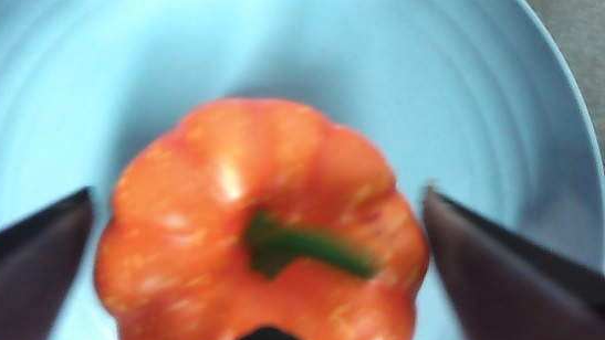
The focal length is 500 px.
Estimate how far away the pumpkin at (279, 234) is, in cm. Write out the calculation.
True size ≈ 7.0 cm
Endpoints: (103, 234), (423, 234)
Size in pixels = 423 - 103 = 320 px
Distance = focal length × true size / size in pixels = 500 × 7.0 / 320 = 10.9 cm
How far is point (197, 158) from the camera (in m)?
0.109
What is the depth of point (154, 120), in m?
0.162
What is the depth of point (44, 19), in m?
0.153
